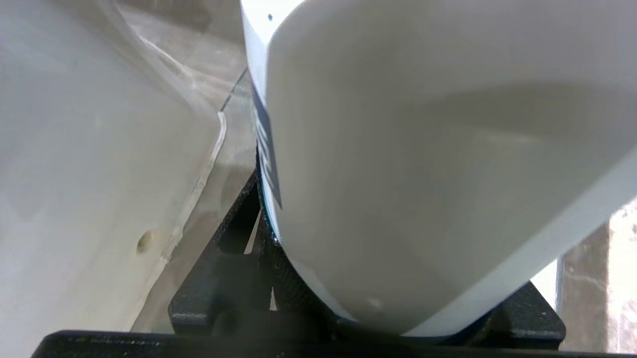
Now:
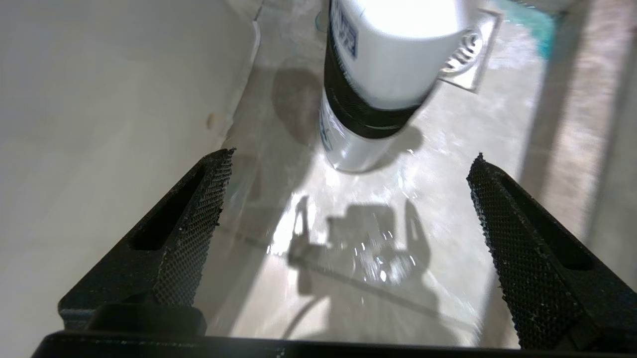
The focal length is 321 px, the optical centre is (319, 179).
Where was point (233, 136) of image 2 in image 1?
[179, 257]
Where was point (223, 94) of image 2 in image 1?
[169, 203]
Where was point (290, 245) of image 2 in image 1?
out of view
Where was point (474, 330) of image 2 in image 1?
out of view
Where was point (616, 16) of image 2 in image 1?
out of view
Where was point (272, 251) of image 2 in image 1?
out of view
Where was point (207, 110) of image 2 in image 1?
[142, 227]
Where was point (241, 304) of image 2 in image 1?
out of view
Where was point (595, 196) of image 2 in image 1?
out of view
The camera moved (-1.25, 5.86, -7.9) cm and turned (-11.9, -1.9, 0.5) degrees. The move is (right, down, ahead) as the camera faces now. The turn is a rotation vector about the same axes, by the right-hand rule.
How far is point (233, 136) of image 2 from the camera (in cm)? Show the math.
Match in image 1: (179, 257)
Lens distortion: small
Corrected for the turn = (179, 257) rotated by (11.9, 1.9, -0.5) degrees = (196, 189)
Disparity in y = 189 − 136 = 53 px
Pixels from centre = 189 − 179 = 10 px
Depth = (focal length × move down − pixels from centre × move ahead) ÷ disparity = (321 × 5.86 − 10 × (-7.9)) ÷ 53 = (1881.06 − (-79)) ÷ 53 = 1960.06 ÷ 53 = 37.0 cm
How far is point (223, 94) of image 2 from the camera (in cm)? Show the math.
Match in image 1: (169, 203)
Lens distortion: small
Corrected for the turn = (169, 203) rotated by (11.9, 1.9, -0.5) degrees = (181, 137)
Disparity in y = 137 − 94 = 43 px
Pixels from centre = 137 − 179 = -42 px
Depth = (focal length × move down − pixels from centre × move ahead) ÷ disparity = (321 × 5.86 − (-42) × (-7.9)) ÷ 43 = (1881.06 − 331.8) ÷ 43 = 1549.26 ÷ 43 = 36.0 cm
